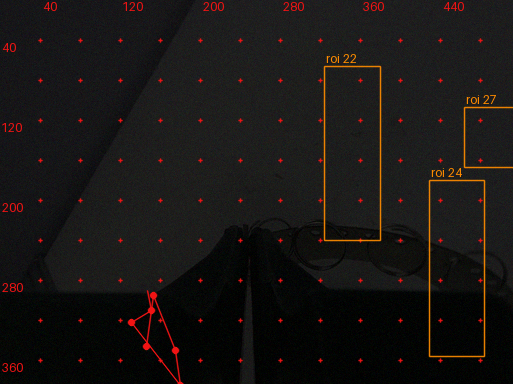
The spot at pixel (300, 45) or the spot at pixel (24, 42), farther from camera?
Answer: the spot at pixel (24, 42)
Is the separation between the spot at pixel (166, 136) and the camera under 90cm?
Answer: yes
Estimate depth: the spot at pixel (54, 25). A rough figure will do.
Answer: 54cm
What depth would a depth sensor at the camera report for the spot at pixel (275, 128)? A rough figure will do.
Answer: 41cm
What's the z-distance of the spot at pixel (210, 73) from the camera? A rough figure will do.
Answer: 53cm
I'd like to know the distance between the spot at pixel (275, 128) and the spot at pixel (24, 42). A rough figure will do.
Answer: 42cm
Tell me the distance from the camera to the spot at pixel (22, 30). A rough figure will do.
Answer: 51cm
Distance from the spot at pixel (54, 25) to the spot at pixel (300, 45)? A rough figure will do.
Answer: 39cm
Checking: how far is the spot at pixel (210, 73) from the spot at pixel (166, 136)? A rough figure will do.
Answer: 12cm
